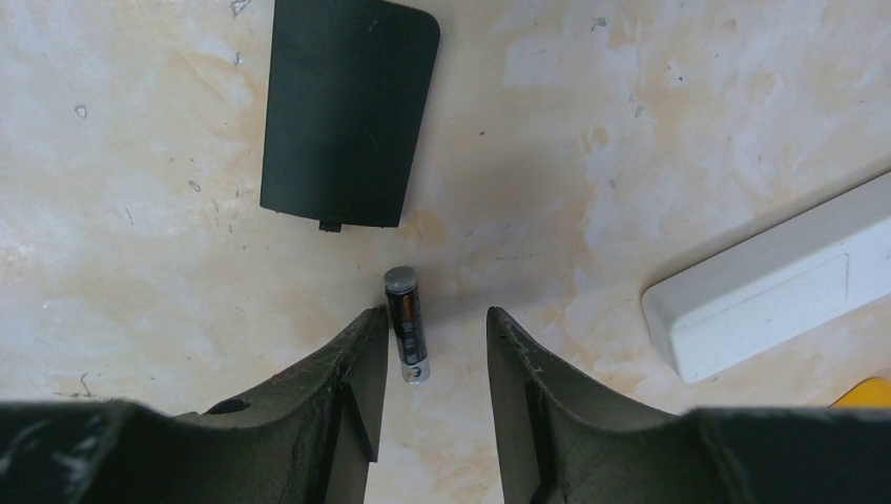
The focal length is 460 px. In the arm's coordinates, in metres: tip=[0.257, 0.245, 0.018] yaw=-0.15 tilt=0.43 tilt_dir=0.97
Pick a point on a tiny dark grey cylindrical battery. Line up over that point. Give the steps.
Tiny dark grey cylindrical battery: pixel (400, 278)
Where the gripper would land: (431, 309)
Error right in the image: about -0.010 m
Error up in the image: about 0.015 m
Image right, in the arm's axes = (cos(yaw), sin(yaw)) = (cos(-0.15), sin(-0.15)) = (0.989, -0.149)
Image up, in the arm's axes = (-sin(yaw), cos(yaw)) = (0.149, 0.989)
Move = error right * image right + error up * image up = -0.010 * (0.989, -0.149) + 0.015 * (0.149, 0.989) = (-0.008, 0.016) m
Target = tip + move = (0.257, 0.245) + (-0.008, 0.016) = (0.249, 0.261) m
Distance to move = sqrt((-0.008)^2 + 0.016^2) = 0.018 m
Lined up already (within 0.02 m)? 0.018 < 0.02, so yes
